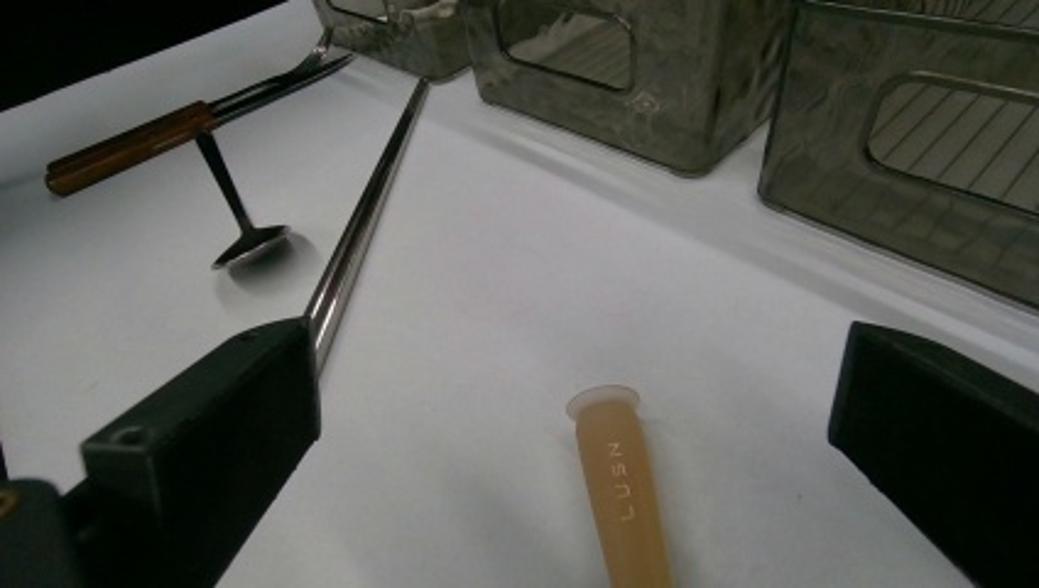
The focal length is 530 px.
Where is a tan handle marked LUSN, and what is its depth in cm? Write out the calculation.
Pixel: (626, 491)
Edges: (588, 495), (653, 483)
Size in the image = sqrt((653 - 588)^2 + (495 - 483)^2) = 66 px
True size ≈ 1.7 cm
Distance = focal length * true size / size in the image = 530 * 1.7 / 66 = 13.7 cm
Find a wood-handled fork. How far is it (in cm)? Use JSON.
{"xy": [133, 145], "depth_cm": 32.2}
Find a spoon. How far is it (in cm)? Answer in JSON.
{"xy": [248, 246], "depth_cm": 23.5}
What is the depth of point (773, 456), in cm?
14.4
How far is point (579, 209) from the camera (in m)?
0.228
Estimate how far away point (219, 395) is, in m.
0.068
